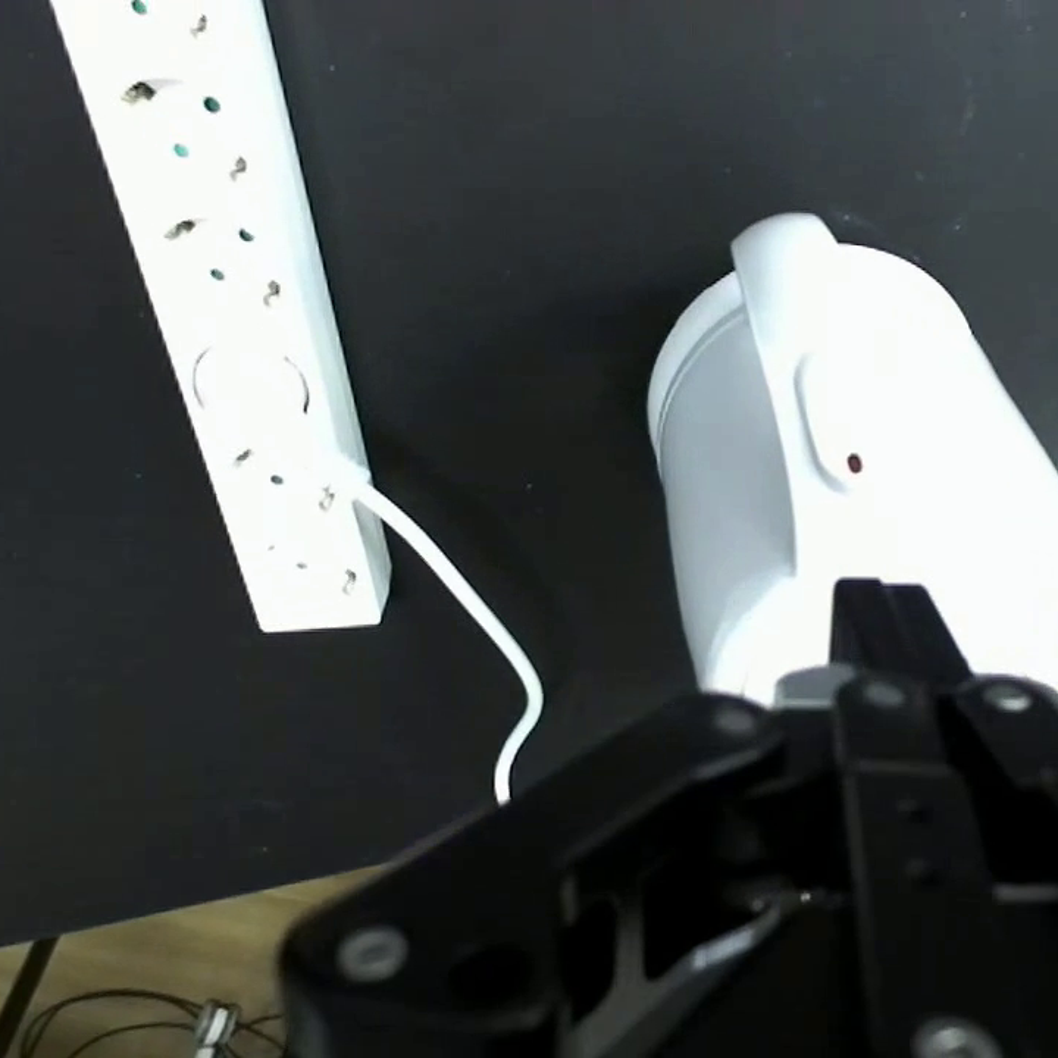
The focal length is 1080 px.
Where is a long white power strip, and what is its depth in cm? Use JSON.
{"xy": [174, 56], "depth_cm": 32.4}
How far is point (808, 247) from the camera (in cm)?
29.5
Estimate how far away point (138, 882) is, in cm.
57.9
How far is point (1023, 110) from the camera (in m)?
0.384
